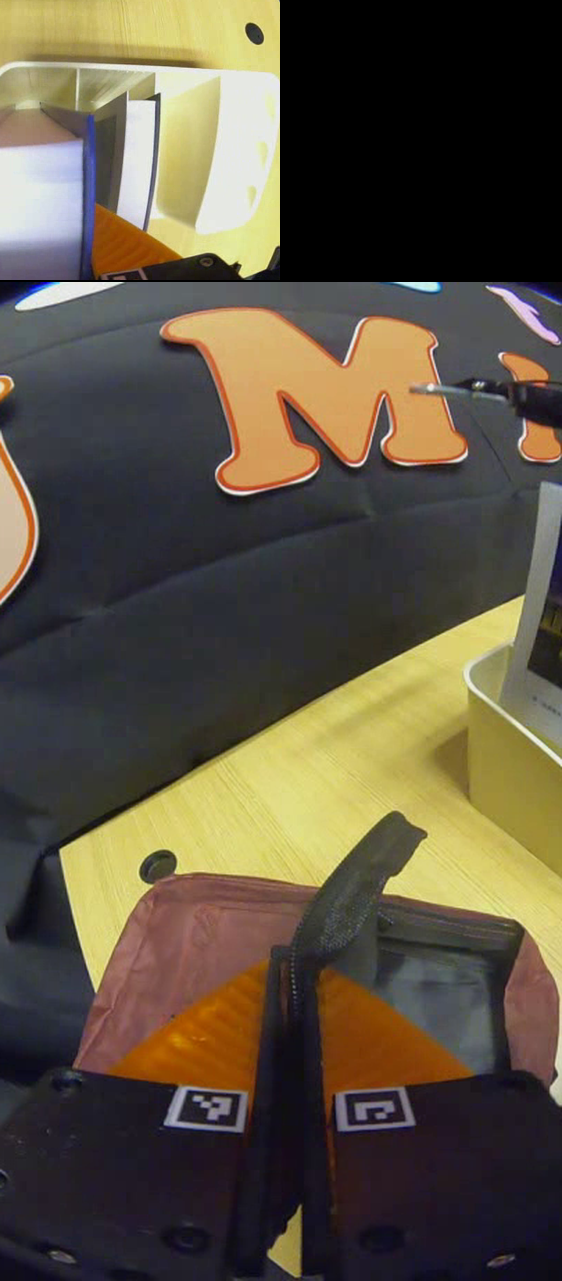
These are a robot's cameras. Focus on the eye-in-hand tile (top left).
From where the picture was taken, the bookshelf at (237, 150) is about 356 millimeters away.
The surface at (62, 18) sits 409 millimeters from the camera.
The camera sees the surface at (141, 175) at a depth of 225 millimeters.
In this photo, of the surface at (182, 112) and the surface at (119, 257), the one closer to the camera is the surface at (119, 257).
Comparing how far the surface at (187, 104) and the surface at (213, 17) are from the camera, the farther is the surface at (213, 17).
The distance from the camera to the surface at (10, 187) is 71 millimeters.
As the crow flies, the surface at (213, 17) to the bookshelf at (237, 150) is 321 millimeters.
